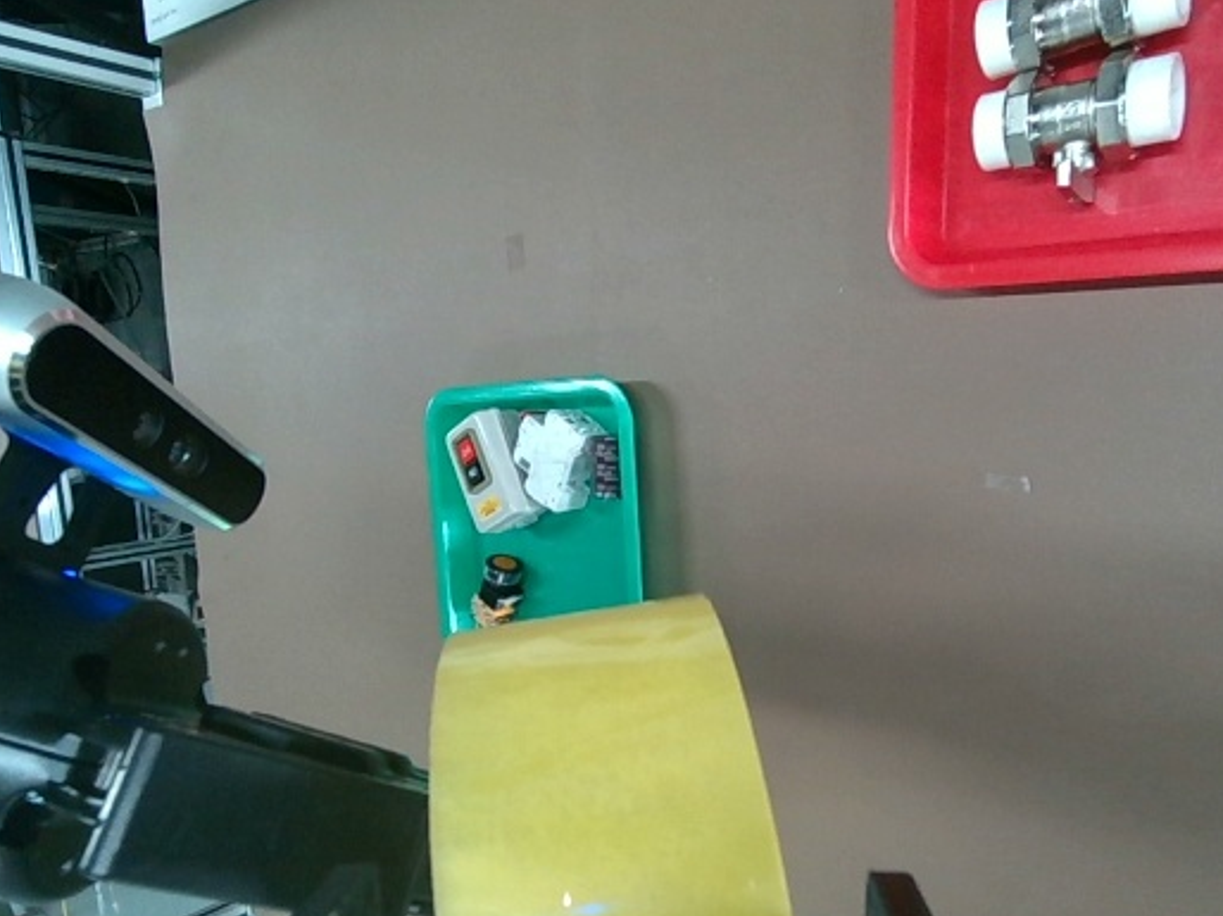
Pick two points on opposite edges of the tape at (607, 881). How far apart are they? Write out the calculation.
Actual size ≈ 4.9 cm
Edge pixels: (437, 902), (779, 861)
Size in the image = √((779 − 437)² + (902 − 861)²) = 344 px
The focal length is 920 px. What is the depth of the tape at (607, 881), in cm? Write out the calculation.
Depth = focal length × actual size ÷ size in the image = 920 × 4.9 ÷ 344 = 13.1 cm
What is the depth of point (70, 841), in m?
0.193
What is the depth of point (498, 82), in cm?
79.0
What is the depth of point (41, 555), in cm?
22.3
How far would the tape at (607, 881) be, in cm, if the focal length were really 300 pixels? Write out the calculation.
Depth = focal length × actual size ÷ size in the image = 300 × 4.9 ÷ 344 = 4.3 cm
